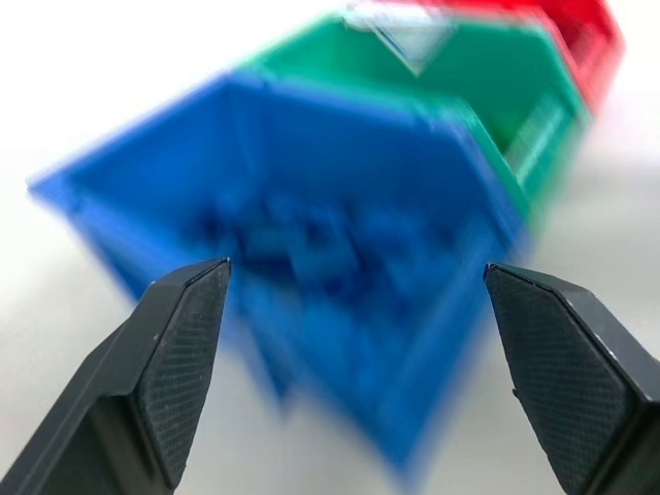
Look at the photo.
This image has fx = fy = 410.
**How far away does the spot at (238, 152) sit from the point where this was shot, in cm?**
Approx. 23.6 cm

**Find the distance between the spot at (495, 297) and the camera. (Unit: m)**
Approx. 0.094 m

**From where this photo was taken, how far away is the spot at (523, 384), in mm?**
Approx. 81 mm

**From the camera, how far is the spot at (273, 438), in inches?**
Approx. 5.9 in

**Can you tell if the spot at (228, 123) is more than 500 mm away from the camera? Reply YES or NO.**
NO

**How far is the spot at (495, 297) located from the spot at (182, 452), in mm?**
Approx. 72 mm

